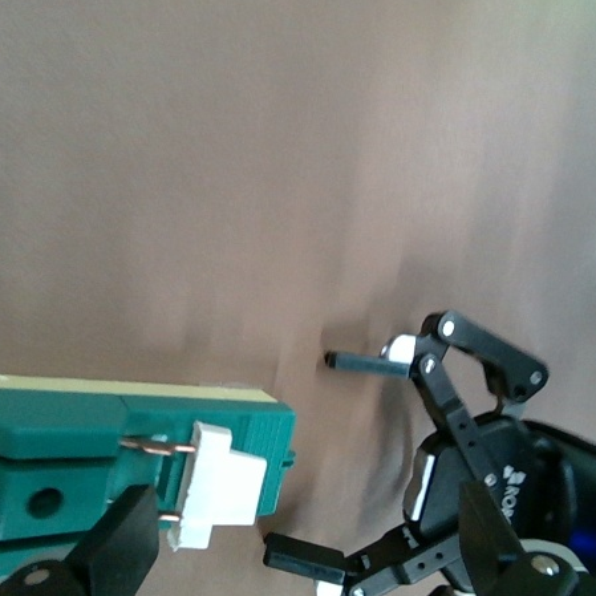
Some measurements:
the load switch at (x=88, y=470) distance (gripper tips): 0.07 metres
